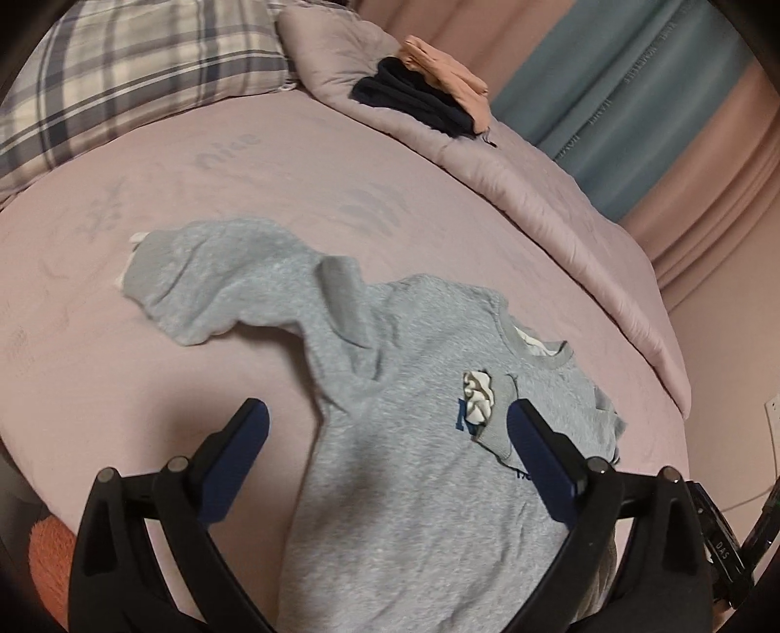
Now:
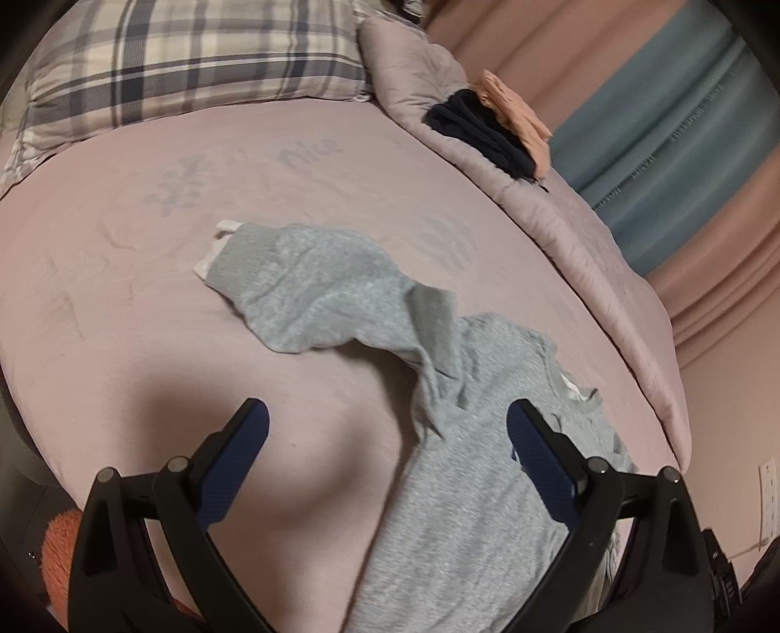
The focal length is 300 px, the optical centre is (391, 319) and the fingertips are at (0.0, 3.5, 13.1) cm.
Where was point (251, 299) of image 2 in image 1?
[154, 300]
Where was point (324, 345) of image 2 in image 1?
[219, 332]
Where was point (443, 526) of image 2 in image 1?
[369, 509]
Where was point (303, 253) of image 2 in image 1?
[196, 248]
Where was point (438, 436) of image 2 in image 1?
[341, 411]
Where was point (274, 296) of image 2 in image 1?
[175, 293]
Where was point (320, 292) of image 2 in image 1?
[221, 282]
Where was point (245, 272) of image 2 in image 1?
[149, 277]
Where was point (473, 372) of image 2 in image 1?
[393, 339]
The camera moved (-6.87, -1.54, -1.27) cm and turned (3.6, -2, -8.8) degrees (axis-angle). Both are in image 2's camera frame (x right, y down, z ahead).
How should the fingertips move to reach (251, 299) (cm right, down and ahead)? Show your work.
Match in image 1: (154, 300)
Lens distortion: too large to triangulate
Depth ≈ 19.0 cm
Right of the camera ≈ -9.6 cm
Down from the camera ≈ -1.4 cm
Offset = (right, down, depth) − fingertips = (-9.6, -1.4, 19.0) − (0.0, 3.5, 13.1) = (-9.6, -4.9, 5.9) cm
Is that point where the fingertips would close? no
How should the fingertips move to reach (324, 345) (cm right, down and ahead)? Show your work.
Match in image 1: (219, 332)
Lens distortion: too large to triangulate
Depth ≈ 20.2 cm
Right of the camera = (x − centre x) × depth ÷ focal length = (324 − 391) × 20.2 ÷ 300 = -4.5 cm
Down from the camera = (y − centre y) × depth ÷ focal length = (345 − 319) × 20.2 ÷ 300 = 1.8 cm
Offset = (right, down, depth) − fingertips = (-4.5, 1.8, 20.2) − (0.0, 3.5, 13.1) = (-4.5, -1.7, 7.1) cm
Is that point where the fingertips would close? no
